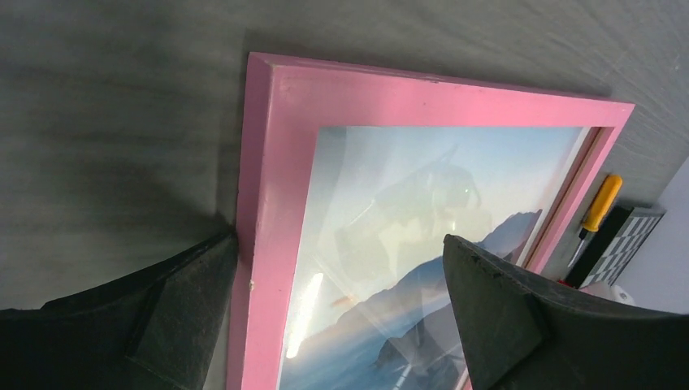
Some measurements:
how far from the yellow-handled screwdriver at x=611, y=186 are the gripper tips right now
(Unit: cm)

41.6 cm

